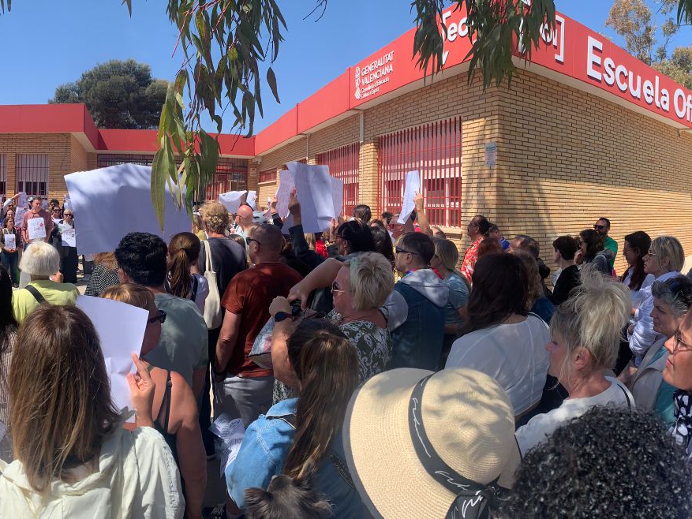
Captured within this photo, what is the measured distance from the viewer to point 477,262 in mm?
3769

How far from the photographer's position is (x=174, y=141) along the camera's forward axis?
2.81m

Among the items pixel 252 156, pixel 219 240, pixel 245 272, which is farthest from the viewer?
pixel 252 156

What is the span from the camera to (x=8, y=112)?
21.4m

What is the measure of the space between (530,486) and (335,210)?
6.29 metres

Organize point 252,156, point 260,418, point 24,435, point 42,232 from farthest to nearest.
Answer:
point 252,156, point 42,232, point 260,418, point 24,435

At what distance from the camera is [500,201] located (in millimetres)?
11059

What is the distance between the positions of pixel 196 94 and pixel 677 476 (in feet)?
7.14

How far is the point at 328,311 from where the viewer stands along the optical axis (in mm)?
5007

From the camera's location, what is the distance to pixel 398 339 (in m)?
4.15

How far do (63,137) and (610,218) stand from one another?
15384 millimetres

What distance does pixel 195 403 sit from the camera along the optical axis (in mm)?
2965

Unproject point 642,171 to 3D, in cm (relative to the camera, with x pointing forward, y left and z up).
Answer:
(1649, -561, 173)

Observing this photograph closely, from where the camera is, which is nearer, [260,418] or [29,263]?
[260,418]

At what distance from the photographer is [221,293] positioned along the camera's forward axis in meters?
5.43

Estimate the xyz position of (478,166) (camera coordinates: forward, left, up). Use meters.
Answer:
(11.07, -1.73, 1.29)

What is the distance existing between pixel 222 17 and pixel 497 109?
8076mm

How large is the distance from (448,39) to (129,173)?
686cm

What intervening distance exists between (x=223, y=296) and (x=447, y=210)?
7743mm

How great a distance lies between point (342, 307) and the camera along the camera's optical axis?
377cm

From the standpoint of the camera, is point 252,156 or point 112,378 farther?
point 252,156

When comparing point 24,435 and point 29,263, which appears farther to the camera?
point 29,263

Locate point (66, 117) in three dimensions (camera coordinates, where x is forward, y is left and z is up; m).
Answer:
(21.41, 8.34, 4.29)
